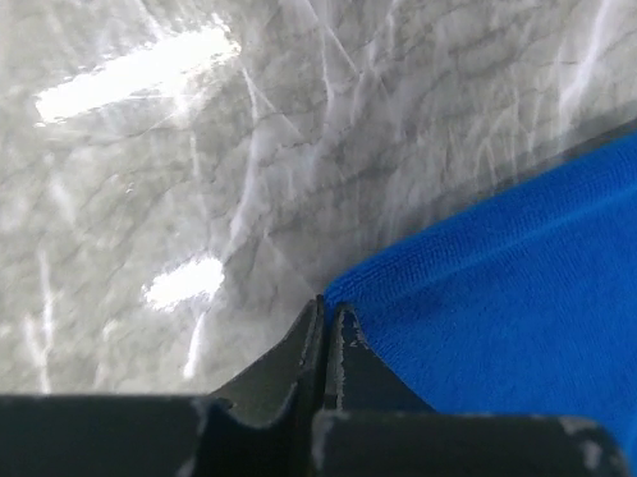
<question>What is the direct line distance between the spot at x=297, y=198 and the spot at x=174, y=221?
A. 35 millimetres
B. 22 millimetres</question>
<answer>A</answer>
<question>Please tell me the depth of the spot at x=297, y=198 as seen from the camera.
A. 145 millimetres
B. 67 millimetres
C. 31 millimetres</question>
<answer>A</answer>
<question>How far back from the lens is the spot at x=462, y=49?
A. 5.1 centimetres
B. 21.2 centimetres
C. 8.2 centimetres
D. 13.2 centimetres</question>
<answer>D</answer>
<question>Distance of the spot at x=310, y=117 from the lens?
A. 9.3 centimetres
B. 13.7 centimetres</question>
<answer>B</answer>
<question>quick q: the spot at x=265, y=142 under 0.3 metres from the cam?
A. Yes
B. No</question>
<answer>A</answer>
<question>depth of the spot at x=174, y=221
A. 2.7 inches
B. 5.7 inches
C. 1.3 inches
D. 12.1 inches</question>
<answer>B</answer>
